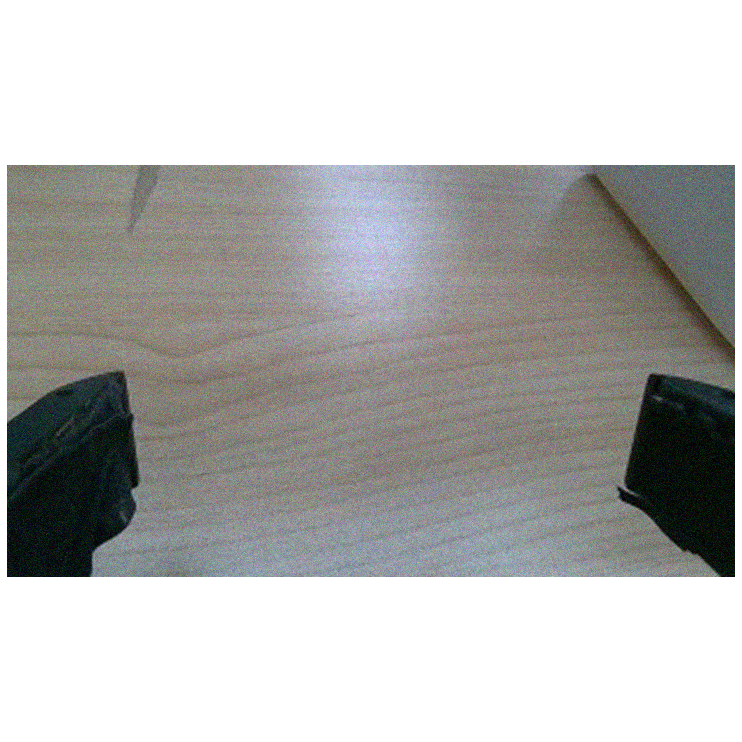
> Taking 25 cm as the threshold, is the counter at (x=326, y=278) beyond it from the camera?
No.
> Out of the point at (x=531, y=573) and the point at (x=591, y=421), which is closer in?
point at (x=531, y=573)
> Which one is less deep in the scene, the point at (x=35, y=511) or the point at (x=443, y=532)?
point at (x=35, y=511)
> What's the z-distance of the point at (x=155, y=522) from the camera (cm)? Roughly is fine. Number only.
11
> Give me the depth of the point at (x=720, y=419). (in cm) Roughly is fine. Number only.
8
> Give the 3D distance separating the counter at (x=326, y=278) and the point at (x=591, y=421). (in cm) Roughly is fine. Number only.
10
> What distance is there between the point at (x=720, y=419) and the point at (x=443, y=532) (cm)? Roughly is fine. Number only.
7
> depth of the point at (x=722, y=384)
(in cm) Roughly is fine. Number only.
18
